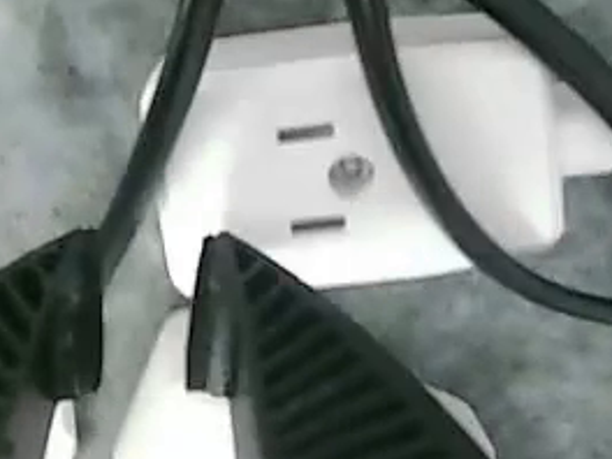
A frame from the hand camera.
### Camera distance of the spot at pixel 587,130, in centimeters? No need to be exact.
Maybe 13 centimeters.

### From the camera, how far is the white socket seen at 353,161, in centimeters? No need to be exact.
About 13 centimeters from the camera.

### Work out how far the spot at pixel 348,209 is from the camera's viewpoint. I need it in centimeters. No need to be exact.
The spot at pixel 348,209 sits about 13 centimeters away.

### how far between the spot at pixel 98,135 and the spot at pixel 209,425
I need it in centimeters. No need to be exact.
4 centimeters

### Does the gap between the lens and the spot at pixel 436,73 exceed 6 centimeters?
yes

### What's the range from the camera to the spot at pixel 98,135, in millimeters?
Maybe 146 millimeters.

